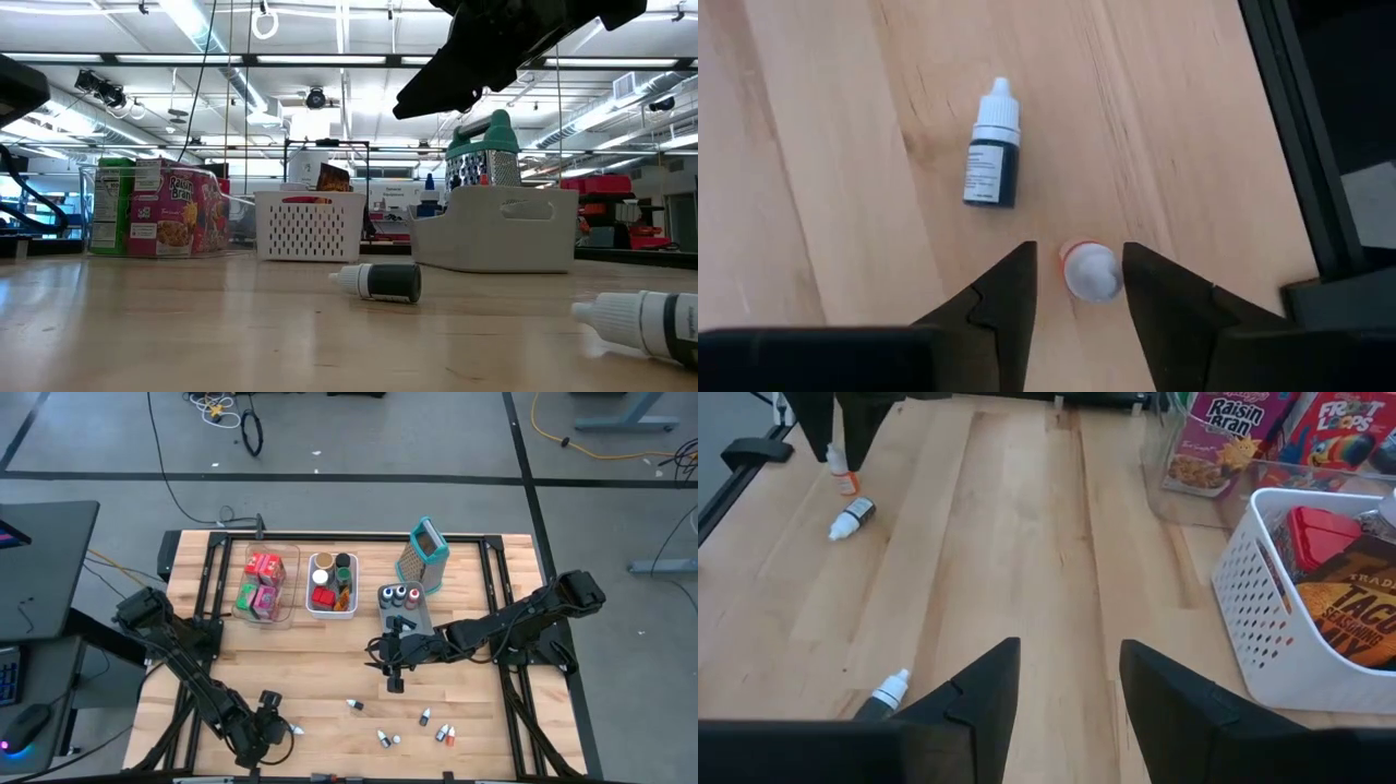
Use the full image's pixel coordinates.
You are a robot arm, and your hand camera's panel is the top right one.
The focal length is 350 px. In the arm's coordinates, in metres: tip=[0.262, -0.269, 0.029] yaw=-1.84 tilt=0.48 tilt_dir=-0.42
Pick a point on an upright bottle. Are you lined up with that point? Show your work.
Upright bottle: pixel (1088, 269)
Spot straight below the gripper: (1082, 260)
Offset right in the picture ~ 0.001 m
Offset up in the picture ~ -0.002 m
Picture right, in the arm's axes = (cos(yaw), sin(yaw)) = (cos(-1.84), sin(-1.84)) = (-0.266, -0.964)
Picture up, in the arm's axes = (-sin(yaw), cos(yaw)) = (0.964, -0.266)
Move = offset right * picture right + offset up * picture up = 0.001 * (-0.266, -0.964) + (-0.002) * (0.964, -0.266) = (-0.002, 0.000) m
New position = tip + move = (0.262, -0.269) + (-0.002, 0.000) = (0.260, -0.269) m
Distance to move = sqrt((-0.002)**2 + 0.000**2) = 0.002 m
Lined up (within 0.02 m)? 0.002 < 0.02, so yes
